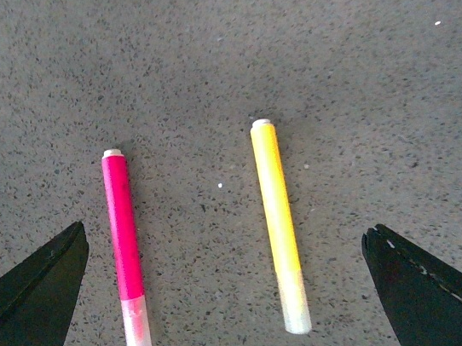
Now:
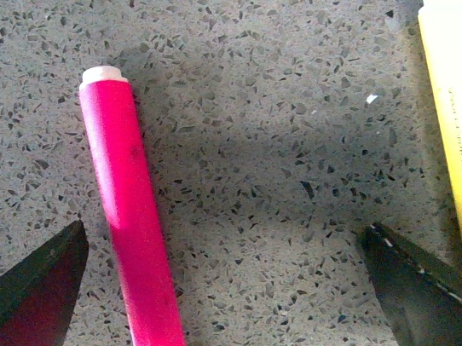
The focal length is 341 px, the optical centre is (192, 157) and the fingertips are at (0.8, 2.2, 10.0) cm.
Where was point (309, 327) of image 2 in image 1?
[201, 274]
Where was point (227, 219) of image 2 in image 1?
[165, 220]
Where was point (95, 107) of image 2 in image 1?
[108, 167]
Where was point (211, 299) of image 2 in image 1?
[156, 259]
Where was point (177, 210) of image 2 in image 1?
[142, 216]
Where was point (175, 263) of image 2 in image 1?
[140, 241]
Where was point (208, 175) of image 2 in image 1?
[157, 200]
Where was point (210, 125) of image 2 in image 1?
[160, 177]
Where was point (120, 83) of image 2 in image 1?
[120, 157]
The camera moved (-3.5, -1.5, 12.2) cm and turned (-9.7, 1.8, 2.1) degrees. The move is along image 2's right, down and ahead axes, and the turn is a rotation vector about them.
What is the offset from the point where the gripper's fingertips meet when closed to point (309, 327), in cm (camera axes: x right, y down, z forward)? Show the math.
In image 1: (201, 274)
Lens distortion: small
Corrected for the turn = (201, 274) rotated by (9.7, -1.8, -2.1) degrees = (193, 212)
Shift in x = 193 - 309 = -116 px
Pixels from centre = 193 - 192 = 1 px
Depth = (focal length * move right - pixels from centre * move ahead) / shift = (341 * (-3.5) - 1 * 12.2) / (-116) = (-1193.5 - 12.2) / (-116) = -1205.7 / (-116) = 10.4 cm
Right of the camera = (x - centre x) * depth / focal length = (309 - 192) * 10.4 / 341 = 3.6 cm
Down from the camera = (y - centre y) * depth / focal length = (327 - 157) * 10.4 / 341 = 5.2 cm
Offset = (right, down, depth) - fingertips = (3.6, 5.2, 10.4) - (0.8, 2.2, 10.0) = (2.8, 3.0, 0.4) cm
Is that point where the fingertips would close? no
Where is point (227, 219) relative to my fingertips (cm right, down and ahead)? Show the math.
In image 1: (165, 220)
Lens distortion: small
Corrected for the turn = (165, 220) rotated by (9.7, -1.8, -2.1) degrees = (156, 163)
Shift in x = 156 - 227 = -71 px
Pixels from centre = 156 - 192 = -36 px
Depth = (focal length * move right - pixels from centre * move ahead) / shift = (341 * (-3.5) - (-36) * 12.2) / (-71) = (-1193.5 - (-439.2)) / (-71) = -754.3 / (-71) = 10.6 cm
Right of the camera = (x - centre x) * depth / focal length = (227 - 192) * 10.6 / 341 = 1.1 cm
Down from the camera = (y - centre y) * depth / focal length = (219 - 157) * 10.6 / 341 = 1.9 cm
Offset = (right, down, depth) - fingertips = (1.1, 1.9, 10.6) - (0.8, 2.2, 10.0) = (0.3, -0.3, 0.6) cm
Is that point where the fingertips would close? maybe
